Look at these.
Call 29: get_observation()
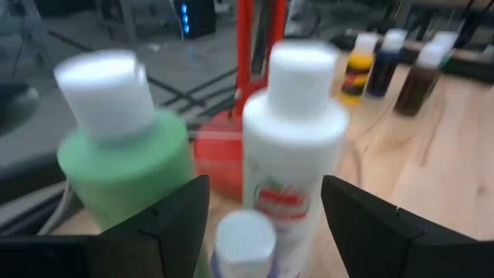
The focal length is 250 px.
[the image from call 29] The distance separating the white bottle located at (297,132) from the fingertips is 1 inch.
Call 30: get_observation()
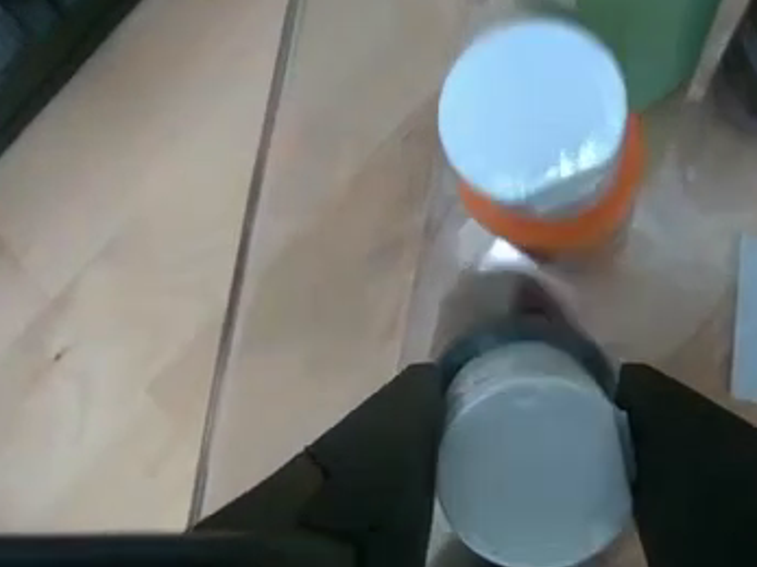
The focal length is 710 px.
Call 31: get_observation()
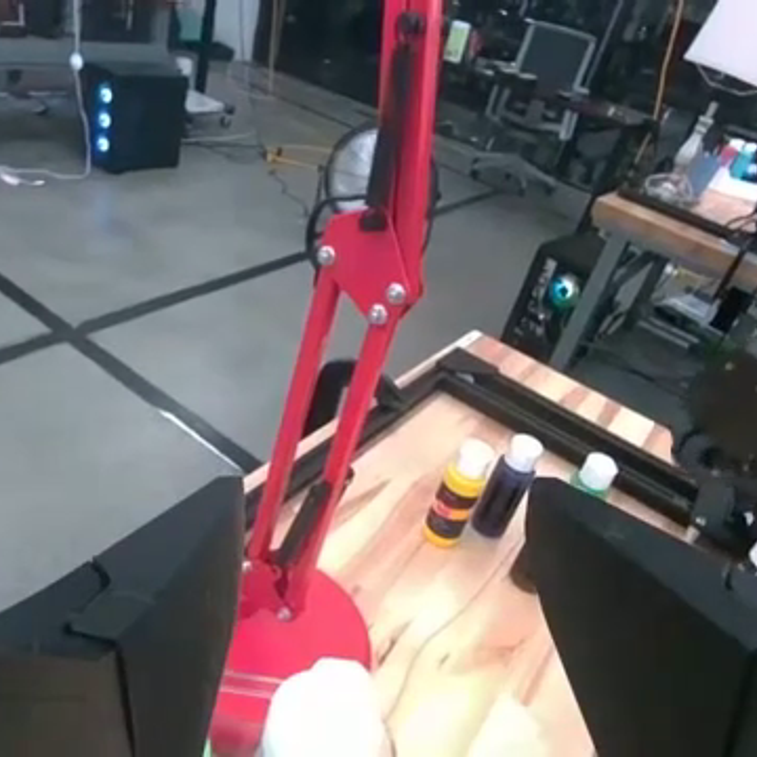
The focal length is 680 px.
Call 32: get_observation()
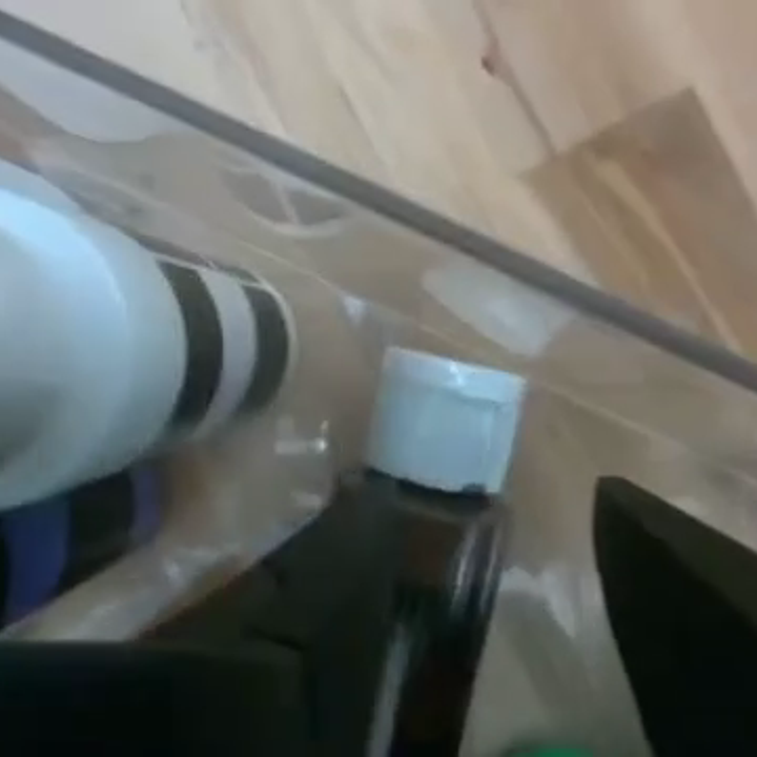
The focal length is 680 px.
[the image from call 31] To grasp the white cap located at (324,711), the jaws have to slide left.
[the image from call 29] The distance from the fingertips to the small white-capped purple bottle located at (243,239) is 1 inch.
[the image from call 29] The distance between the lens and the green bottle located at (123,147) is 4 inches.
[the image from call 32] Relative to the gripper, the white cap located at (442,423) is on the left.
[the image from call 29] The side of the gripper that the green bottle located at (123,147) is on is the left.
